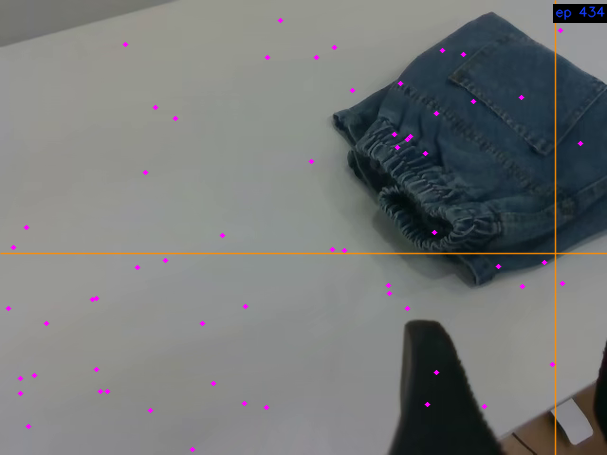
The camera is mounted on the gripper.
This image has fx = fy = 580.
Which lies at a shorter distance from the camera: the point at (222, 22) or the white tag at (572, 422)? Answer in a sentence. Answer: Looking at the point at (222, 22) and the white tag at (572, 422), what sits nearer the lens is the point at (222, 22).
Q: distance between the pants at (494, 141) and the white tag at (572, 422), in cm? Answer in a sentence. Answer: A straight line from the pants at (494, 141) to the white tag at (572, 422) would be 69.2 cm long.
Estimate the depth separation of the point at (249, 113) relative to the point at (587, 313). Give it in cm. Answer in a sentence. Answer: The camera's distance to the point at (249, 113) is greater than its distance to the point at (587, 313) by 10.2 cm.
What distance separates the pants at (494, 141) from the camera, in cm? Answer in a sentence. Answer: The image puts the pants at (494, 141) at a depth of 53.8 cm.
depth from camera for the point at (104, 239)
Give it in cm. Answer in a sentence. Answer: The estimated depth of the point at (104, 239) from the camera is 52.2 cm.
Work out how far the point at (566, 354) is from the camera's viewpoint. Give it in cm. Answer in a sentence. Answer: The point at (566, 354) is at a depth of 48.3 cm.
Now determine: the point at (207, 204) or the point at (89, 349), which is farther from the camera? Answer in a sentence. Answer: Of the two, the point at (207, 204) and the point at (89, 349), the farther is the point at (207, 204).
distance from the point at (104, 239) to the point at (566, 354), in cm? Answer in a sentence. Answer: The estimated distance from the point at (566, 354) to the point at (104, 239) is 40.8 cm.
